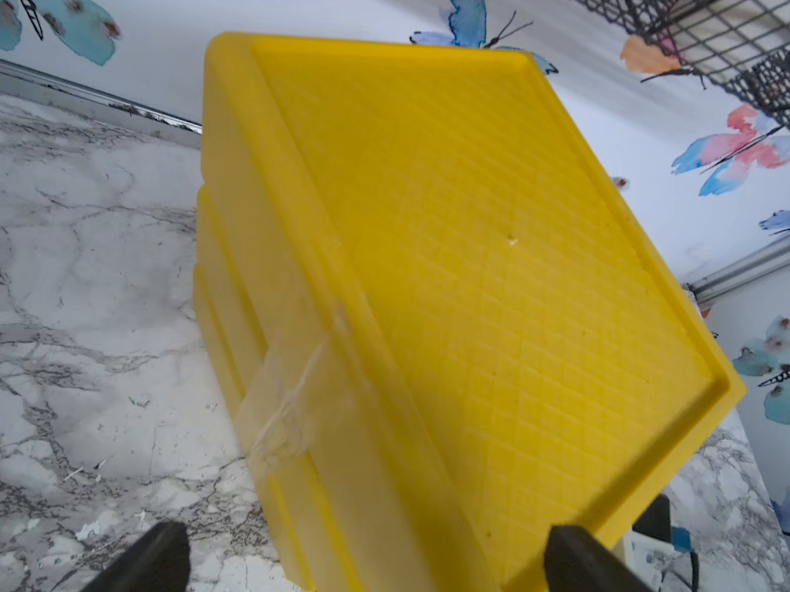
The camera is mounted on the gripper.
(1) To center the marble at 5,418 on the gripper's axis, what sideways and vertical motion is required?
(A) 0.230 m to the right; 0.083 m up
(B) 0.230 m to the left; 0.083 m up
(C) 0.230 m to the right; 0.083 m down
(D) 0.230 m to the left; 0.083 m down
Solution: D
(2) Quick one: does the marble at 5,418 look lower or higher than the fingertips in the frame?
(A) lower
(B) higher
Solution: B
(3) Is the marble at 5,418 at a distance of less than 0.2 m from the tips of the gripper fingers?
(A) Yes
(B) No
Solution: B
